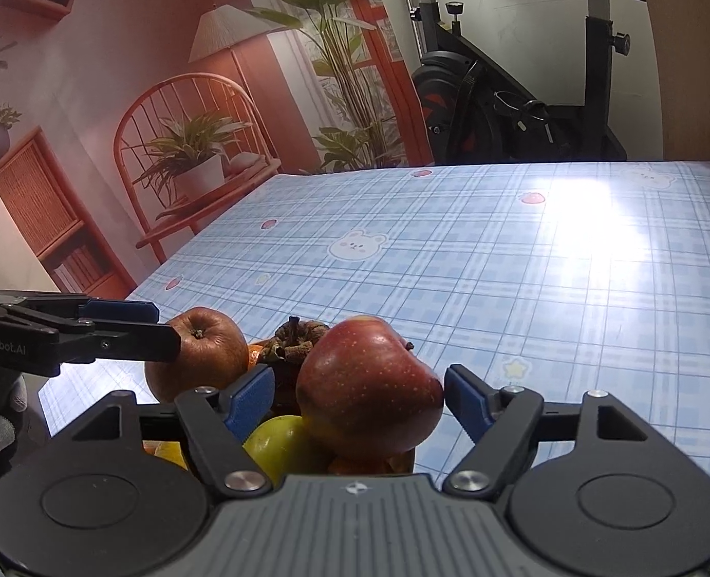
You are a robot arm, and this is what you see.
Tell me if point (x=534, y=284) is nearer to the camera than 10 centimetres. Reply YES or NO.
NO
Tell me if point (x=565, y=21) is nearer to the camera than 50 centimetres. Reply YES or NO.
NO
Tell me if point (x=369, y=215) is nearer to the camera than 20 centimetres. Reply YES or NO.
NO
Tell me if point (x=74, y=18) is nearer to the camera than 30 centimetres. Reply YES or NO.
NO
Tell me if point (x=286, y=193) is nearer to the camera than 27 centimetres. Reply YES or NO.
NO
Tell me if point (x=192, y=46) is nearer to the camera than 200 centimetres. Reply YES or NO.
YES
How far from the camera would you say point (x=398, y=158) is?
around 127 centimetres
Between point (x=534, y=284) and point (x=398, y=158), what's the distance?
around 109 centimetres
